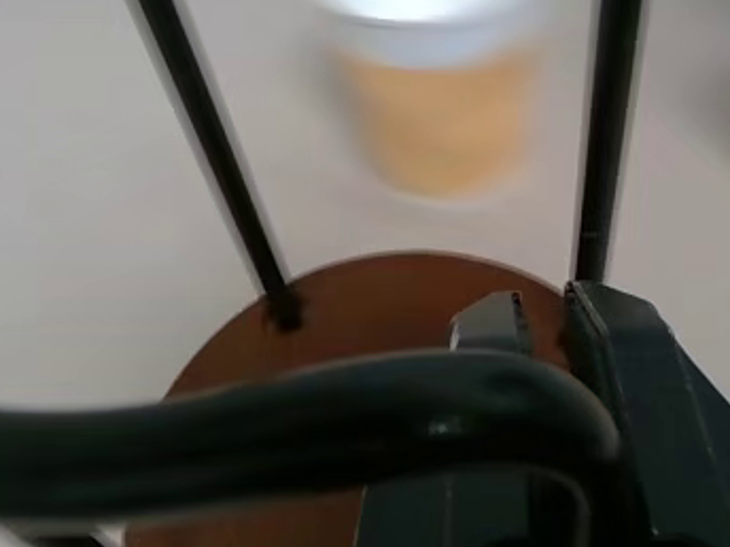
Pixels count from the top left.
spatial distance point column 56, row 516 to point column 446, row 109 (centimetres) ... 21.9
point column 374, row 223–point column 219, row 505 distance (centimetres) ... 23.8
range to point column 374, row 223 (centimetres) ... 29.5
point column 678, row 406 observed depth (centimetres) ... 7.1
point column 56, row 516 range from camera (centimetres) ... 5.9
